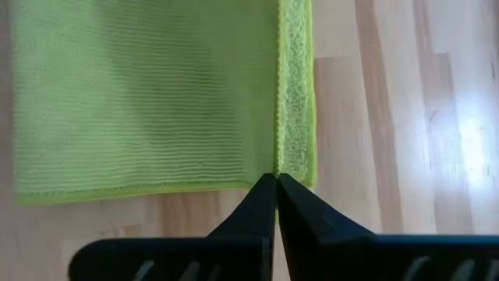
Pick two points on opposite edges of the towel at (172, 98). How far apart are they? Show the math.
True size ≈ 14.2 cm
Edges: (15, 102), (314, 96)
Size in the image = sqrt((314 - 15)^2 + (102 - 96)^2) = 299 px
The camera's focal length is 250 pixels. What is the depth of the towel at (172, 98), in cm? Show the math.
Distance from the camera = focal length * true size / size in the image = 250 * 14.2 / 299 = 11.9 cm
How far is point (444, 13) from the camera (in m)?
0.176
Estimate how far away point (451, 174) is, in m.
0.177
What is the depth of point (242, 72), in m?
0.134
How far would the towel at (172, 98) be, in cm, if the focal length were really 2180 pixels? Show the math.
Distance from the camera = focal length * true size / size in the image = 2180 * 14.2 / 299 = 103.5 cm
